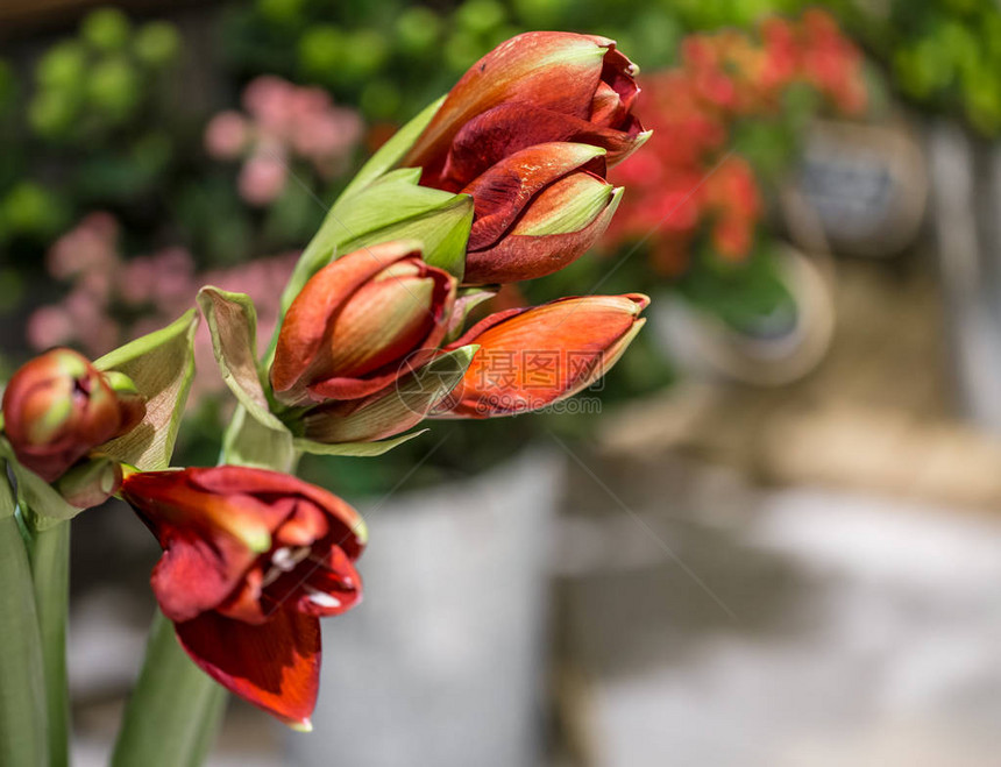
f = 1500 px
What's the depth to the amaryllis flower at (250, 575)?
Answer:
57.5 cm
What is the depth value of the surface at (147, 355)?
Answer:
64.4 cm
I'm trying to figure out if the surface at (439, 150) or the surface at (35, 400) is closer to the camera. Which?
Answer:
the surface at (35, 400)
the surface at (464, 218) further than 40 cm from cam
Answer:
yes
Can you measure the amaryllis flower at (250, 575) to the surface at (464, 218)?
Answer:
17.8 cm
